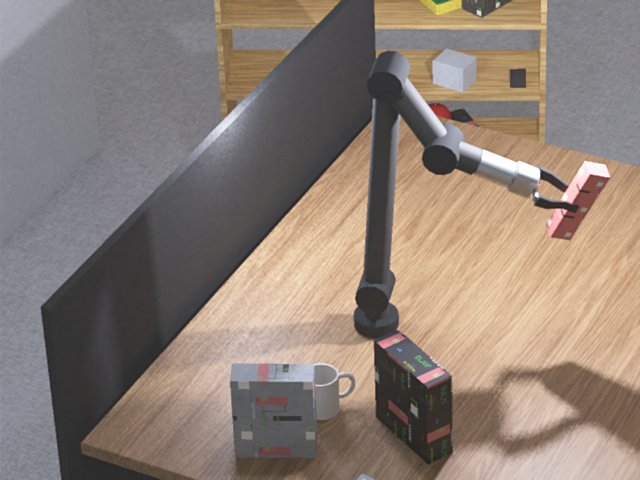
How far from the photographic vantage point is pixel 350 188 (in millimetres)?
5957

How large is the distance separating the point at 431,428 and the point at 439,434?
3.0cm

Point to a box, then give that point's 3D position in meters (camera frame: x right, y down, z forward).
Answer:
(274, 410), at (-0.087, 0.327, 5.145)

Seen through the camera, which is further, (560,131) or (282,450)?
(560,131)

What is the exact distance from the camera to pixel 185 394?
5.384m

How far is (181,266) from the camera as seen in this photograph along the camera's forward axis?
555.1 centimetres

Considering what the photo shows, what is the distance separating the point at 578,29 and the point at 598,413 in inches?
100.69

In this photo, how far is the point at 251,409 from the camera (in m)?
5.147

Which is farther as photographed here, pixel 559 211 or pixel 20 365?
pixel 20 365

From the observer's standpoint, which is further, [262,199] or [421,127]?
[262,199]

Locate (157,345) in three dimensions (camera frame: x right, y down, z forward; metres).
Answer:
(-0.336, 0.218, 5.541)

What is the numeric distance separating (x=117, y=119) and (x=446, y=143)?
92.24 inches

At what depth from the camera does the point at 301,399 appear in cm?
512.6

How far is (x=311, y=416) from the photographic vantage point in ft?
16.894

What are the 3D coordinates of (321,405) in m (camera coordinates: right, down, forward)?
(0.003, 0.326, 5.282)

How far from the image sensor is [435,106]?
681.7 cm

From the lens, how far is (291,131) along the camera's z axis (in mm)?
5873

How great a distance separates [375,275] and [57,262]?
1592 millimetres
